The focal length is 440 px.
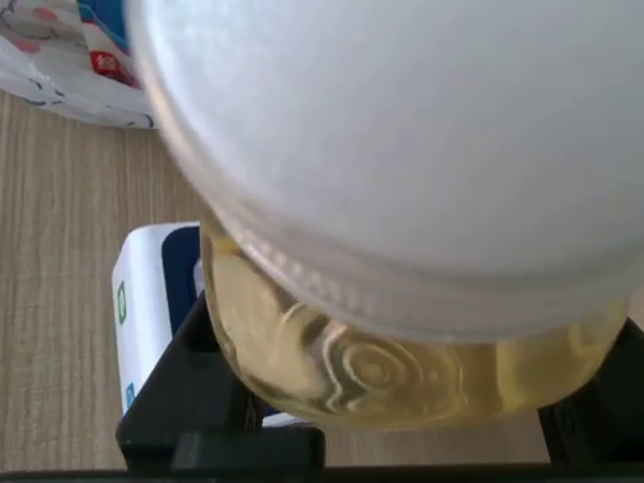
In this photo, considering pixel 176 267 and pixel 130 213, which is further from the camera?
pixel 130 213

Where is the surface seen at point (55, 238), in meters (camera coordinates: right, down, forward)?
(-0.132, -0.002, 0.226)

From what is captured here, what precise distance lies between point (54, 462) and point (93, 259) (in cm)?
9.2

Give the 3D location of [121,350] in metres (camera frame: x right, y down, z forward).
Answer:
(-0.087, 0.048, 0.198)

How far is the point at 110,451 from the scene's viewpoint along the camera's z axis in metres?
0.195

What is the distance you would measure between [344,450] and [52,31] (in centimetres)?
29.6

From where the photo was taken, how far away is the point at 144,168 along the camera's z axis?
266 mm

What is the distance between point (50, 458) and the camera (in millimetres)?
185

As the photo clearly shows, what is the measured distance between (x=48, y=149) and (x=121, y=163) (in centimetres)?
3.5

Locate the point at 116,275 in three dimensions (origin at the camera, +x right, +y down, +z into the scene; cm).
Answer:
(-9.7, 1.6, 21.4)

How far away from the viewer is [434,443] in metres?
0.261

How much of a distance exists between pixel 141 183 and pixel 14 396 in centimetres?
12.4

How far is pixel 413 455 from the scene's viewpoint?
255 millimetres

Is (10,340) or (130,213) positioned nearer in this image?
(10,340)

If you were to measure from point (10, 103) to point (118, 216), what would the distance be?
85 mm

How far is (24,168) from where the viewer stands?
9.26 inches

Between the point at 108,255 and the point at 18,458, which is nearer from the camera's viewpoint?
the point at 18,458

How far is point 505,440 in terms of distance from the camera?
27.4cm

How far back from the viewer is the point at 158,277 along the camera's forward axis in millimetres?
181

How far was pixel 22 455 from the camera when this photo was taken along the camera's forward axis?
18.2 cm
